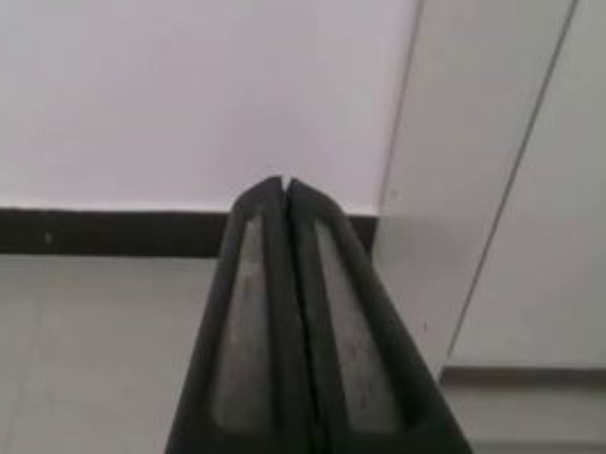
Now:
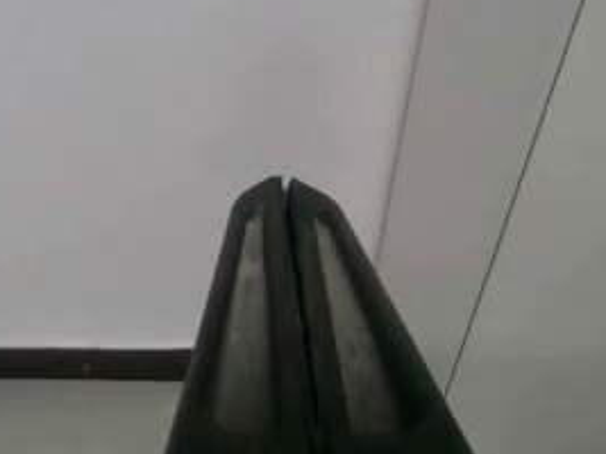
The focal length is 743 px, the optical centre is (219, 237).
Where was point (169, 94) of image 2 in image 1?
out of view
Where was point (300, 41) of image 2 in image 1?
out of view
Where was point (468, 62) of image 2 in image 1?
out of view
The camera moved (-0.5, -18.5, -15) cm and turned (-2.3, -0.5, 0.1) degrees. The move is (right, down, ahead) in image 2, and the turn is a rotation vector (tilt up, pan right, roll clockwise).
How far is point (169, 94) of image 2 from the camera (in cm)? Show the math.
Same point in image 1: out of view, so can't triangulate
Depth ≈ 65.2 cm
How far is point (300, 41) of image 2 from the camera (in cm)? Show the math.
Same point in image 1: out of view, so can't triangulate
Depth ≈ 62.0 cm
